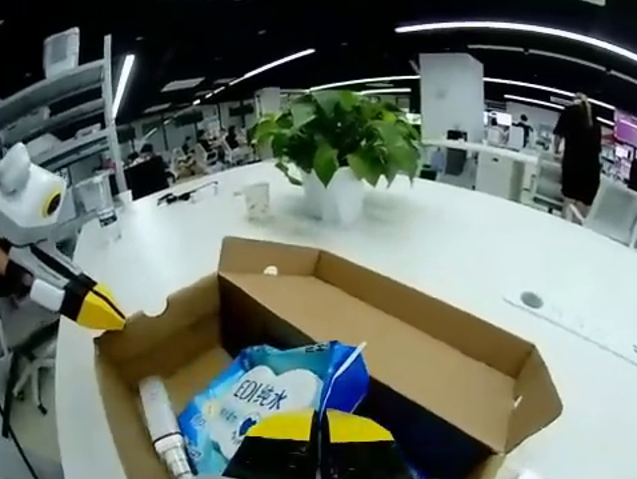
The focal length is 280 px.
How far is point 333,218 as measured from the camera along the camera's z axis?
641mm

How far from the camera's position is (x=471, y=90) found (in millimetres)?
4167

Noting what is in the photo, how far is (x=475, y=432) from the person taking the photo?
10.5 centimetres

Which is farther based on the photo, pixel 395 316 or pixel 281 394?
pixel 395 316

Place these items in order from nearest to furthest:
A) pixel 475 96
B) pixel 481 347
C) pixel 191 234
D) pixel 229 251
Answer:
1. pixel 481 347
2. pixel 229 251
3. pixel 191 234
4. pixel 475 96

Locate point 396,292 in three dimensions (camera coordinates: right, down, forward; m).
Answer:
(0.088, 0.059, 0.306)

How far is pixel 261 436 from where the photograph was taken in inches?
2.82

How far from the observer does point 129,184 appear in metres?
2.113

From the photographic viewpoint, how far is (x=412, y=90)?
520.4cm

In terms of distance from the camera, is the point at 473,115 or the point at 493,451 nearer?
the point at 493,451

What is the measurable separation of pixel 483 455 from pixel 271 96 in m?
6.818

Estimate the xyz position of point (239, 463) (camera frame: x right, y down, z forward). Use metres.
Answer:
(-0.021, 0.059, 0.055)

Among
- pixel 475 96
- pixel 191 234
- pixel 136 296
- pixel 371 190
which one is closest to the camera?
pixel 136 296

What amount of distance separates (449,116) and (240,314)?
549.8 centimetres

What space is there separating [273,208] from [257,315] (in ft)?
1.872

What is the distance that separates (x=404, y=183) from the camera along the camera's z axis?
99.0 cm

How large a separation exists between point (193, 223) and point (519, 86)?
265.08 inches

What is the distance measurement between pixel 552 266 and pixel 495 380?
0.381m

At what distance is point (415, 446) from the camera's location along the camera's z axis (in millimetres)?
129

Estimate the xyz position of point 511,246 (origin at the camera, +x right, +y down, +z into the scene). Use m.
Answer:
(0.400, 0.001, 0.490)

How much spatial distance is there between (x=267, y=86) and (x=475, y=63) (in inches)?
176.94

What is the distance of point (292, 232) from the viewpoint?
1.980 ft
